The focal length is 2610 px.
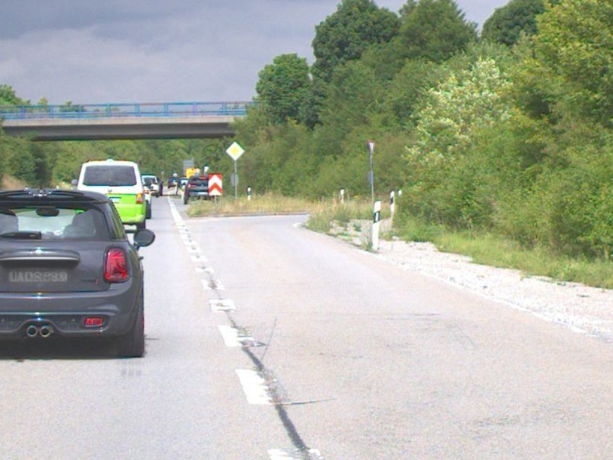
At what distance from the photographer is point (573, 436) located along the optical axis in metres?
15.6

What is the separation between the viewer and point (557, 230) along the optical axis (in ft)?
176

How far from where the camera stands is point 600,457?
14.5 metres

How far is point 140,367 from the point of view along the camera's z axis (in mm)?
21336

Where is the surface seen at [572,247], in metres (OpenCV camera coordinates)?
(5.33, 0.35, 52.37)

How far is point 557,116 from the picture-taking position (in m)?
64.7

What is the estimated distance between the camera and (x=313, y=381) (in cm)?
1983

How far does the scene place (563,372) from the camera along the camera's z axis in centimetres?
2100

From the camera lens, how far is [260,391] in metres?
19.0

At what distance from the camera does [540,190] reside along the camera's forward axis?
60.2 meters
